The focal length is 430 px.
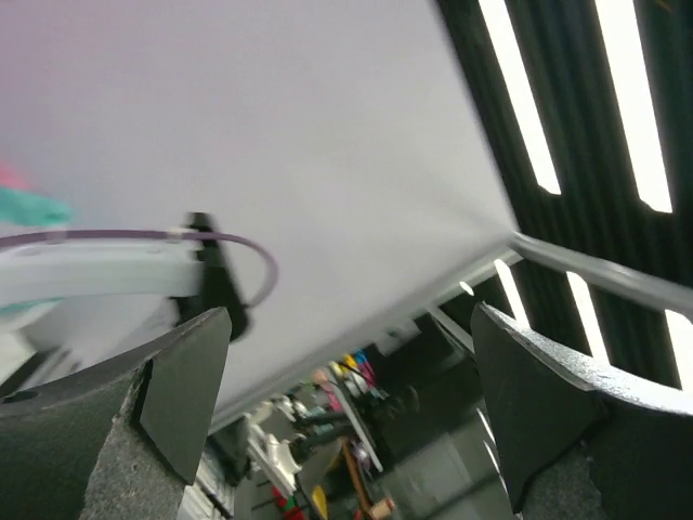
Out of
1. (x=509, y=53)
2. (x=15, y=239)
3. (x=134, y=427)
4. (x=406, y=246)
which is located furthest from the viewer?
(x=509, y=53)

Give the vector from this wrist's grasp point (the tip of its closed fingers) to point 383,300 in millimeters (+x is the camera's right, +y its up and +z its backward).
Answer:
(74, -70, -823)

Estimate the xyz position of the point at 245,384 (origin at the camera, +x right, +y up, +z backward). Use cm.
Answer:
(-23.8, -27.1, -93.9)

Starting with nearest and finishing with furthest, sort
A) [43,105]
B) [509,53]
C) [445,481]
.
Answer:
[43,105] → [509,53] → [445,481]

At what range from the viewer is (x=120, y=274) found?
0.39 meters

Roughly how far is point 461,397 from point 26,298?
274.2cm

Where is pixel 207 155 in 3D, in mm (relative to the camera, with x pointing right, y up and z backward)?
(-270, 198, -786)

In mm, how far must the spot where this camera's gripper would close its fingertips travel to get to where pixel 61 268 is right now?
328

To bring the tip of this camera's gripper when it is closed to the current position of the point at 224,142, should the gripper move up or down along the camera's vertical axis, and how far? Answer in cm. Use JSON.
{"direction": "up", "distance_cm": 24.1}

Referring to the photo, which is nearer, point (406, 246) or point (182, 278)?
point (182, 278)

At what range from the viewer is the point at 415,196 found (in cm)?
92.1

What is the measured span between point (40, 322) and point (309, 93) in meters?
0.66

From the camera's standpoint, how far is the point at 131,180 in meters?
0.77

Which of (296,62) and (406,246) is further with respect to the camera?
(406,246)

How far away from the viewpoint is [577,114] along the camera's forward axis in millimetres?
2584

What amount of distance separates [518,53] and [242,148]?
2.47 meters

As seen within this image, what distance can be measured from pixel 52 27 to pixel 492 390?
0.87m

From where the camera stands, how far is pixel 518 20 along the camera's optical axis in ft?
8.30

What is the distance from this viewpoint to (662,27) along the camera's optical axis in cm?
182.6

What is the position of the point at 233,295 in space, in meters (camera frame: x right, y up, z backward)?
(-0.125, -0.035, -0.444)

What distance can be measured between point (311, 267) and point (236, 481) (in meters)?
0.68

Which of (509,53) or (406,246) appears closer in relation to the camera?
(406,246)

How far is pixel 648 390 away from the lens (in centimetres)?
7.5

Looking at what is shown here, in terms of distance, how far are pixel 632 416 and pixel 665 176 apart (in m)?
2.60

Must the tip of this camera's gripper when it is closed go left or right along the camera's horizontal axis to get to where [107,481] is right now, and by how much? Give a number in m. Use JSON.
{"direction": "left", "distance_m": 0.042}

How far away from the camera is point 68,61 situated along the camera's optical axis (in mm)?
694

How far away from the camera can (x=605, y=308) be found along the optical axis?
125.13 inches
